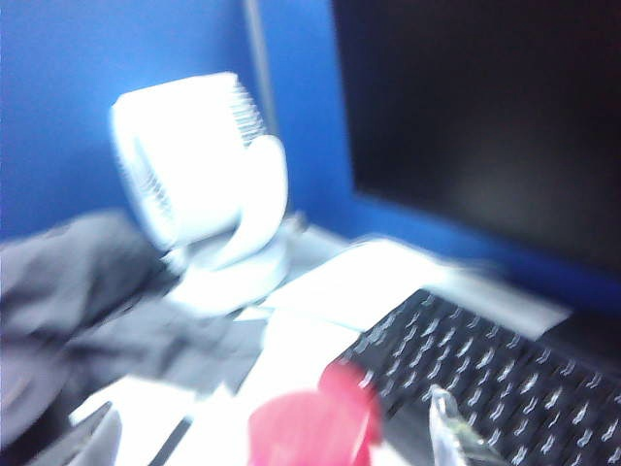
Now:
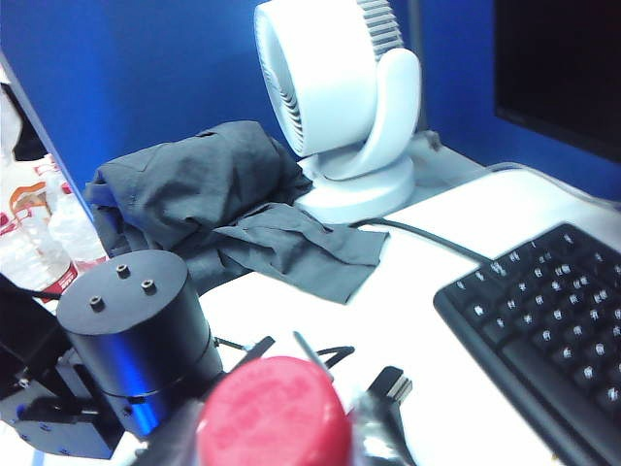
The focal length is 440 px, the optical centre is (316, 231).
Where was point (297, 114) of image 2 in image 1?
[165, 204]
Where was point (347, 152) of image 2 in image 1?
[219, 240]
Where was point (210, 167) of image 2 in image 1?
[63, 269]
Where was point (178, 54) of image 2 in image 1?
[22, 150]
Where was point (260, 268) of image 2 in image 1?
[131, 375]
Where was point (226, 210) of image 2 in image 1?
[86, 311]
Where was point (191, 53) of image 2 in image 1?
[38, 149]
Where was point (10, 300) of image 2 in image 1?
out of view
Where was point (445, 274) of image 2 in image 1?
[328, 350]
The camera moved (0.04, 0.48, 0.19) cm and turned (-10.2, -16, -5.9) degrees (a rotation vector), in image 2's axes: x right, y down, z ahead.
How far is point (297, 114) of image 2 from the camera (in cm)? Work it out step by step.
In image 1: (165, 204)
Lens distortion: small
Without the rotation = (165, 204) rotated by (10.2, 16, 5.9) degrees = (299, 118)
Shift in y = 118 − 114 = 4 px, too small to triangulate
Estimated depth ≈ 53.9 cm
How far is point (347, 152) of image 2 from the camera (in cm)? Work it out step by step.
In image 1: (219, 240)
Lens distortion: small
Without the rotation = (219, 240) rotated by (10.2, 16, 5.9) degrees = (347, 158)
Shift in y = 158 − 152 = 6 px, too small to triangulate
Estimated depth ≈ 60.9 cm
